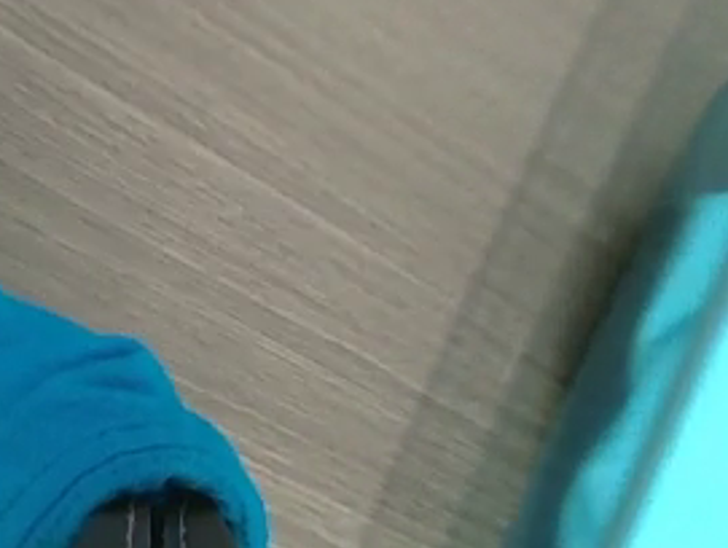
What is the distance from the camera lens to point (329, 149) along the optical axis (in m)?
0.33

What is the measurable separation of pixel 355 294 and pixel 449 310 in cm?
3.5

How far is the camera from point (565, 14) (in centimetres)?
37.1

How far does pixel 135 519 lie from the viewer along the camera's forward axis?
123mm

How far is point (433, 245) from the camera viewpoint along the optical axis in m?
0.34

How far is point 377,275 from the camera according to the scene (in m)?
0.33

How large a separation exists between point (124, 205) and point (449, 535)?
5.98 inches

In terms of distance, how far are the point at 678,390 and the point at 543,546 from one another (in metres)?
0.08

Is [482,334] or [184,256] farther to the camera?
[482,334]

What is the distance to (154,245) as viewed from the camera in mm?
295

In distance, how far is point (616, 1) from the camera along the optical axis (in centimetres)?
38.3

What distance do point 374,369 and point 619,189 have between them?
11.3 centimetres

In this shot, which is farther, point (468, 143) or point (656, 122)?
point (656, 122)

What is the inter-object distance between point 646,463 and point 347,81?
139 mm

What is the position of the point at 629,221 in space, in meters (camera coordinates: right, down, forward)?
(0.089, -0.017, 0.386)

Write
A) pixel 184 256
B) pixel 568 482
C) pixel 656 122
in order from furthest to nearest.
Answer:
pixel 656 122, pixel 568 482, pixel 184 256

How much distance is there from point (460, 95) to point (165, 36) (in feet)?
0.33

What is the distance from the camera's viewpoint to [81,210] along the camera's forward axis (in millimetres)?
284

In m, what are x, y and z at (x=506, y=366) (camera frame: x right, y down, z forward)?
(0.046, 0.031, 0.359)

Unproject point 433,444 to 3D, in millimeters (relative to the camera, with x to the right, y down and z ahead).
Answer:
(22, 55, 344)

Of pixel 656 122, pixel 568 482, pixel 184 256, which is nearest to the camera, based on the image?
pixel 184 256

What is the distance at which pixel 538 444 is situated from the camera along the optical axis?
0.36 m
